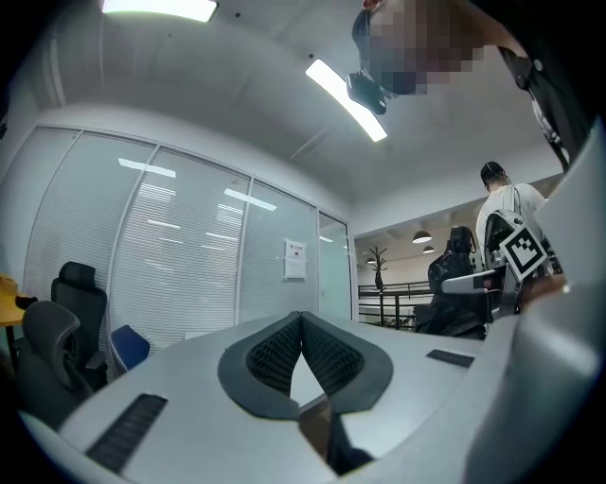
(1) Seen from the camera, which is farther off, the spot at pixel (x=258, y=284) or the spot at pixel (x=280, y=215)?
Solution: the spot at pixel (x=280, y=215)
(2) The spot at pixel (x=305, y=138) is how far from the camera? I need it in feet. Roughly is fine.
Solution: 7ft
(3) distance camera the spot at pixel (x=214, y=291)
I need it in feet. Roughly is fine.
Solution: 3ft
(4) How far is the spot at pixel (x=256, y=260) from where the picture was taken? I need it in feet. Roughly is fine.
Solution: 5ft
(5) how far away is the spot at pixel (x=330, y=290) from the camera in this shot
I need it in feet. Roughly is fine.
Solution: 7ft
